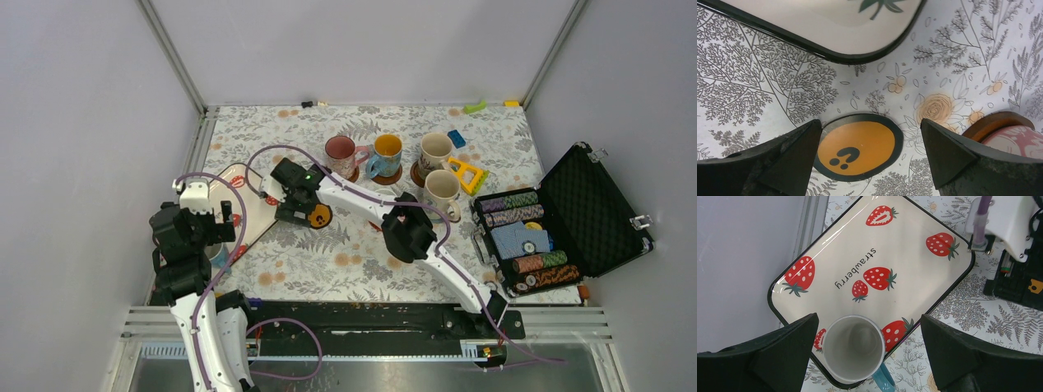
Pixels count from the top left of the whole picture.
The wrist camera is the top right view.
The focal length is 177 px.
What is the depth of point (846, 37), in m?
0.12
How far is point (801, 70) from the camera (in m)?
0.13
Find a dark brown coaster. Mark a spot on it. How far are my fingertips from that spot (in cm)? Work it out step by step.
Where the fingertips would meet: pixel (870, 122), depth: about 14.9 cm
Dark brown coaster: pixel (995, 120), depth: about 18.8 cm
Ahead = object depth - fingertip depth = 18.8 - 14.9 = 3.9 cm
Right of the fingertips: about 13.4 cm
Down from the fingertips: about 0.3 cm
Straight-line distance = sqrt(ahead^2 + right^2 + down^2) = sqrt(3.9^2 + 13.4^2 + 0.3^2) = 14.0 cm
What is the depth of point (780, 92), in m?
0.13
